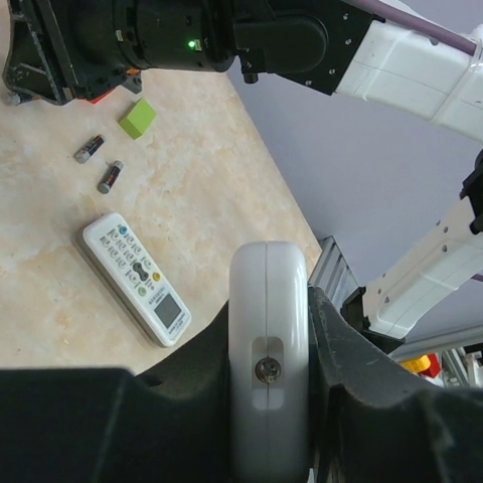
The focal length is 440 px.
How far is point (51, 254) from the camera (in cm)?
35.2
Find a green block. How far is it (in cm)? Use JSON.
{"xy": [135, 123], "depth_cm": 47.7}
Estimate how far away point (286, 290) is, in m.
0.088
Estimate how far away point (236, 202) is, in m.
0.628
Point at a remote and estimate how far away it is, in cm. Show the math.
Position in the image: (117, 252)
Opposite edges: (95, 221), (179, 338)
Size in pixels = √((179 - 95)² + (338 - 221)²) = 144 px
Physical size ≈ 13.1 cm
Distance from the camera = focal length · physical size / size in pixels = 440 · 13.1 / 144 = 40.0 cm
